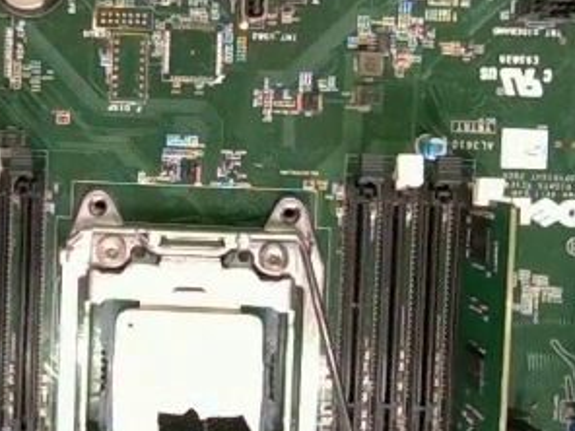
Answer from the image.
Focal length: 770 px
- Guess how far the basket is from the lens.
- not in frame
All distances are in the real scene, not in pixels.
- Estimate the distance that separates the point at (234, 311) and the point at (373, 16).
- approximately 3.7 in
- distance from camera to the point at (208, 383)?
- approximately 8.7 in
- Where along the depth axis is the cpu cover seen at (185, 255), counting from the camera?
- approximately 8.6 in
